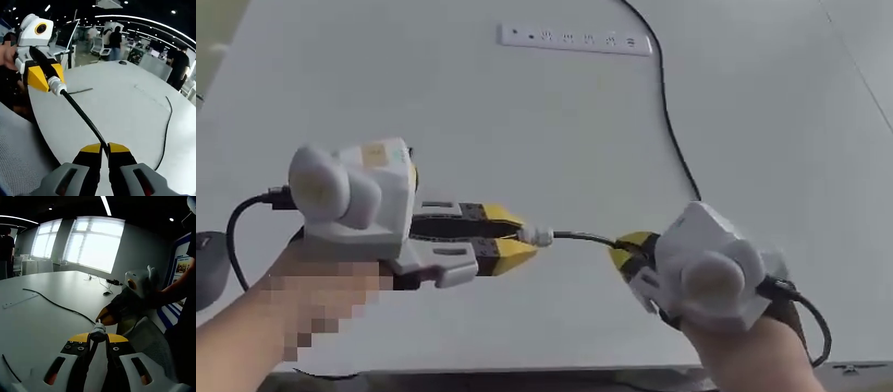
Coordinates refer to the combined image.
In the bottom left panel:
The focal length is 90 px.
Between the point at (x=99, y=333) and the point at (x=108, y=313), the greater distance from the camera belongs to the point at (x=108, y=313).
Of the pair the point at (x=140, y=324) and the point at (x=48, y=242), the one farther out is the point at (x=48, y=242).
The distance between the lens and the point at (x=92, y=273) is 249.1 centimetres.
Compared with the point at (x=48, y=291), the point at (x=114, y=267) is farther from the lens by 162.9 centimetres.
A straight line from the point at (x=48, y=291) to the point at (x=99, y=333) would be 66.9 centimetres long.
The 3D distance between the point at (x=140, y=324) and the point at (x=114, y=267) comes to 212.8 centimetres.
